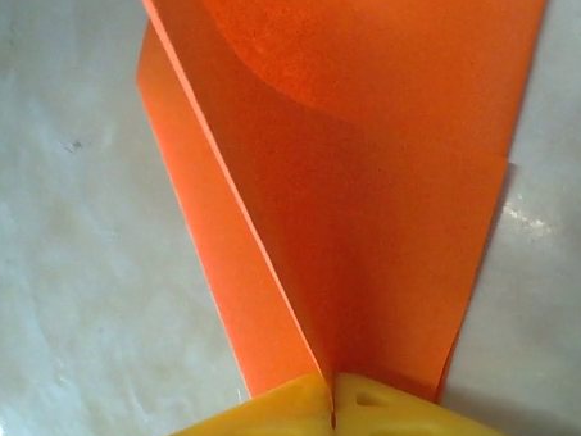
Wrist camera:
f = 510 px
less depth (the spot at <573, 246> vs the spot at <87, 108>):
The spot at <573, 246>
the spot at <343, 176> depth from viewpoint:
3.5 inches
camera range to the spot at <484, 199>:
3.2 inches
the spot at <405, 12> distance from viewpoint:
3.3 inches
distance the spot at <573, 246> to the spot at <87, 108>:
5.2 inches
range to the spot at <380, 162>:
3.4 inches
estimated depth of the spot at <575, 228>:
3.0 inches
